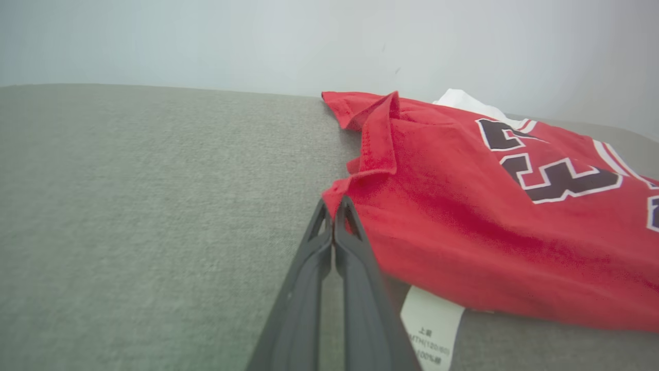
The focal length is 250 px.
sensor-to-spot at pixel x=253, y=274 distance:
4.8in
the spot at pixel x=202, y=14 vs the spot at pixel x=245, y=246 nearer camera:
the spot at pixel x=245, y=246
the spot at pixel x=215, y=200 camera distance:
5.9in
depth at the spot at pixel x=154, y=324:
4.0in
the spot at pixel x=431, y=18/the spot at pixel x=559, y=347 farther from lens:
the spot at pixel x=431, y=18
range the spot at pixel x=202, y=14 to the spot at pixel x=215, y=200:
13.4in
